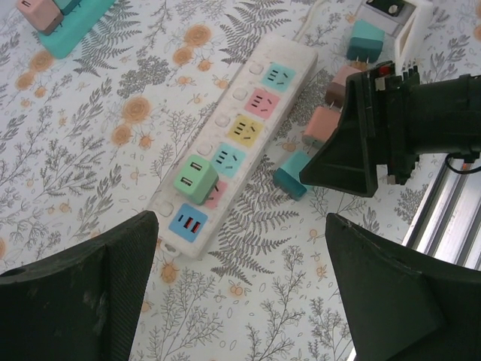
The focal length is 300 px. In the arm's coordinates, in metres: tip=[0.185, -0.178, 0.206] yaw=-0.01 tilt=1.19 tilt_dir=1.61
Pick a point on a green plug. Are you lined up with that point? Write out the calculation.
Green plug: pixel (194, 179)
Spot straight below the gripper: (263, 251)
Error right in the image ≈ -0.063 m
Error up in the image ≈ 0.063 m
Image right, in the arm's axes = (cos(yaw), sin(yaw)) = (cos(-0.01), sin(-0.01)) = (1.000, -0.010)
Image up, in the arm's axes = (-sin(yaw), cos(yaw)) = (0.010, 1.000)
Move = error right · image right + error up · image up = -0.063 · (1.000, -0.010) + 0.063 · (0.010, 1.000) = (-0.062, 0.064) m
Goal = tip + move = (0.185, -0.178) + (-0.062, 0.064) = (0.123, -0.114) m
Distance to move = √((-0.062)² + 0.064²) = 0.089 m
Lined up (within 0.02 m)? 0.089 ≥ 0.02, so no
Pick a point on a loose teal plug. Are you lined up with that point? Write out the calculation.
Loose teal plug: pixel (291, 174)
Spot straight below the gripper: (263, 251)
Error right in the image ≈ 0.035 m
Error up in the image ≈ 0.082 m
Image right, in the arm's axes = (cos(yaw), sin(yaw)) = (cos(-0.01), sin(-0.01)) = (1.000, -0.010)
Image up, in the arm's axes = (-sin(yaw), cos(yaw)) = (0.010, 1.000)
Move = error right · image right + error up · image up = 0.035 · (1.000, -0.010) + 0.082 · (0.010, 1.000) = (0.036, 0.082) m
Goal = tip + move = (0.185, -0.178) + (0.036, 0.082) = (0.221, -0.096) m
Distance to move = √(0.036² + 0.082²) = 0.090 m
Lined up (within 0.02 m)? 0.090 ≥ 0.02, so no
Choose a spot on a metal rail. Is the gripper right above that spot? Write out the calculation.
Metal rail: pixel (451, 234)
Spot straight below the gripper: (263, 251)
Error right in the image ≈ 0.207 m
Error up in the image ≈ 0.017 m
Image right, in the arm's axes = (cos(yaw), sin(yaw)) = (cos(-0.01), sin(-0.01)) = (1.000, -0.010)
Image up, in the arm's axes = (-sin(yaw), cos(yaw)) = (0.010, 1.000)
Move = error right · image right + error up · image up = 0.207 · (1.000, -0.010) + 0.017 · (0.010, 1.000) = (0.207, 0.015) m
Goal = tip + move = (0.185, -0.178) + (0.207, 0.015) = (0.392, -0.163) m
Distance to move = √(0.207² + 0.015²) = 0.208 m
Lined up (within 0.02 m)? 0.208 ≥ 0.02, so no
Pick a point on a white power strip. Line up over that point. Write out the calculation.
White power strip: pixel (225, 120)
Spot straight below the gripper: (263, 251)
Error right in the image ≈ -0.042 m
Error up in the image ≈ 0.153 m
Image right, in the arm's axes = (cos(yaw), sin(yaw)) = (cos(-0.01), sin(-0.01)) = (1.000, -0.010)
Image up, in the arm's axes = (-sin(yaw), cos(yaw)) = (0.010, 1.000)
Move = error right · image right + error up · image up = -0.042 · (1.000, -0.010) + 0.153 · (0.010, 1.000) = (-0.040, 0.153) m
Goal = tip + move = (0.185, -0.178) + (-0.040, 0.153) = (0.145, -0.025) m
Distance to move = √((-0.040)² + 0.153²) = 0.158 m
Lined up to begin with (within 0.02 m)? 0.158 ≥ 0.02, so no
